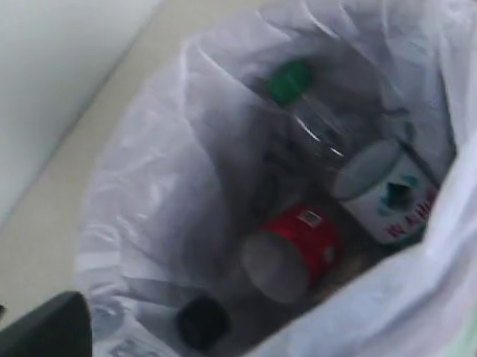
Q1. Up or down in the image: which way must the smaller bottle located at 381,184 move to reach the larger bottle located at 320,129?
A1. Up.

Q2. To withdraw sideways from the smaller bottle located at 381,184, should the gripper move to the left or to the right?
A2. Left.

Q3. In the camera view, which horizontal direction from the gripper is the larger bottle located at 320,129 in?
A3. Right.

